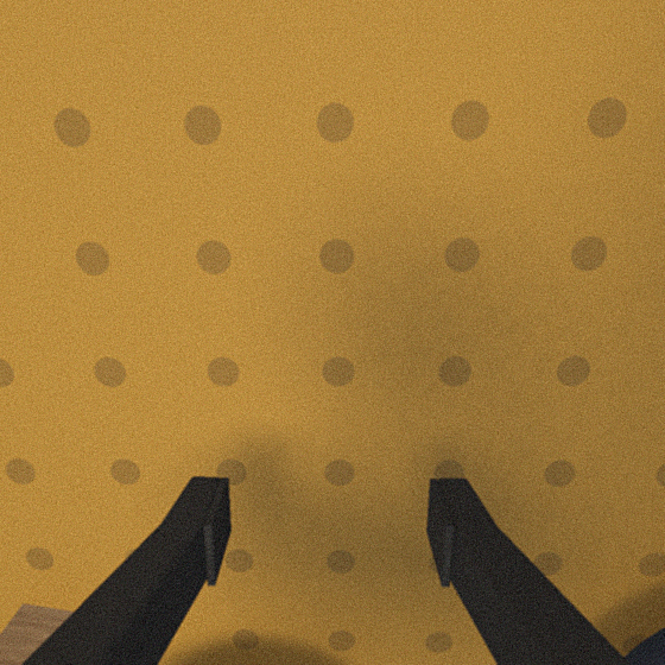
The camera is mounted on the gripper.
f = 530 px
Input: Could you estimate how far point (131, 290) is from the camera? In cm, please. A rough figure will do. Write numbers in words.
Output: eighteen centimetres
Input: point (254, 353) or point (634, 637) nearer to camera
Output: point (254, 353)
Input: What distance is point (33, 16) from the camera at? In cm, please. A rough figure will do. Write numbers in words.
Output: fifteen centimetres
